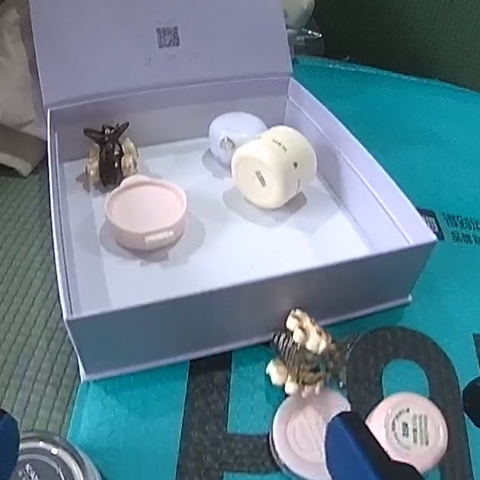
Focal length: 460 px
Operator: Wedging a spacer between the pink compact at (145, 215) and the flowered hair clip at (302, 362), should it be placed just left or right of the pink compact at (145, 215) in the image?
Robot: right
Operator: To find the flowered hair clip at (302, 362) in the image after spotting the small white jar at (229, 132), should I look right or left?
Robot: right
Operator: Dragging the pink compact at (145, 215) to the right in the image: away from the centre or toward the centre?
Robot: toward the centre
